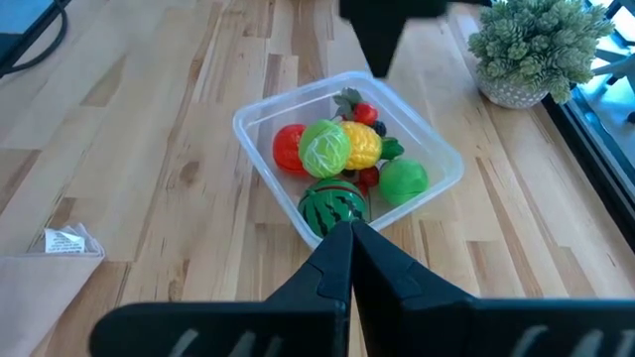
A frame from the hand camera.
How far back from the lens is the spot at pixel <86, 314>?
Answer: It's 26.4 cm away.
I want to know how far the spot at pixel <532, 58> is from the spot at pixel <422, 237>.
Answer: Around 26.5 cm.
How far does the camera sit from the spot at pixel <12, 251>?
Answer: Somewhere near 28.7 cm.
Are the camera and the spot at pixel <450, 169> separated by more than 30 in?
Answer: no
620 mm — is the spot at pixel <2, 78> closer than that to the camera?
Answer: yes
